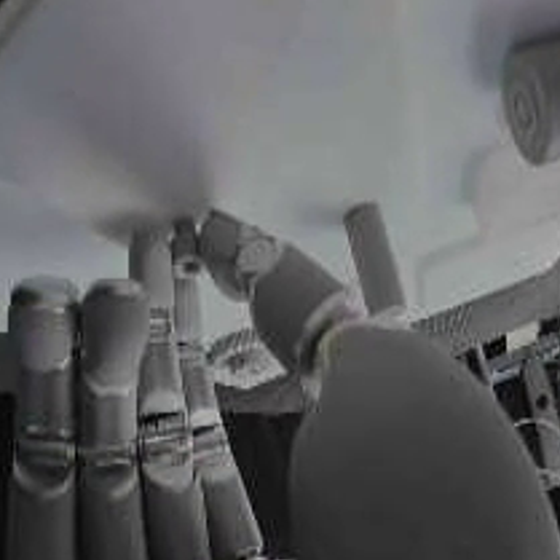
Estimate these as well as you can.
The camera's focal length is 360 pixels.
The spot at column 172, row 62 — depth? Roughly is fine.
Roughly 8 cm

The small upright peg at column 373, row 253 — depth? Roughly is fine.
Roughly 14 cm

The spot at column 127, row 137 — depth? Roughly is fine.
Roughly 9 cm

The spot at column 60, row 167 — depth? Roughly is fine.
Roughly 9 cm

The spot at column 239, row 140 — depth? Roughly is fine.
Roughly 11 cm

